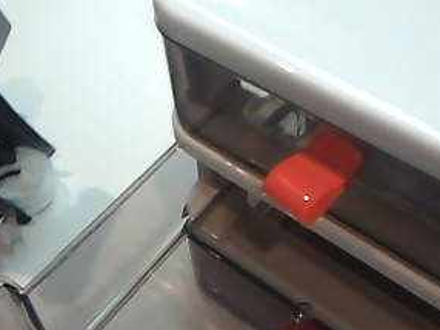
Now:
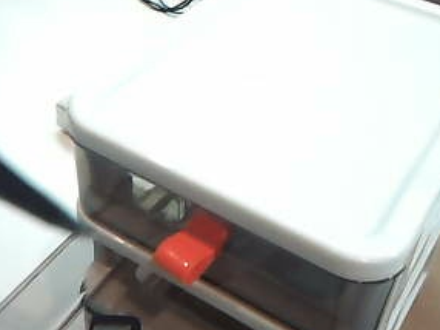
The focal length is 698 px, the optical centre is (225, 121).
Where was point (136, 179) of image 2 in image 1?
[244, 84]
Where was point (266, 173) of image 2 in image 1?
[420, 77]
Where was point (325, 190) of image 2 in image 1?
out of view
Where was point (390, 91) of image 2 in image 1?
out of view
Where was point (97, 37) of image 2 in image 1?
out of view
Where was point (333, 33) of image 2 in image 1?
out of view
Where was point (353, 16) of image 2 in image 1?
out of view
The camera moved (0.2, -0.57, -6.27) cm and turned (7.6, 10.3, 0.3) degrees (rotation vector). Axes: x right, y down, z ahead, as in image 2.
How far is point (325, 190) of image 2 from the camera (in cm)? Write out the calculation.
Same point in image 1: out of view, so can't triangulate
Estimated depth ≈ 23.4 cm
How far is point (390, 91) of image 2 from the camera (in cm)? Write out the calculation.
Same point in image 1: out of view, so can't triangulate
Estimated depth ≈ 27.9 cm
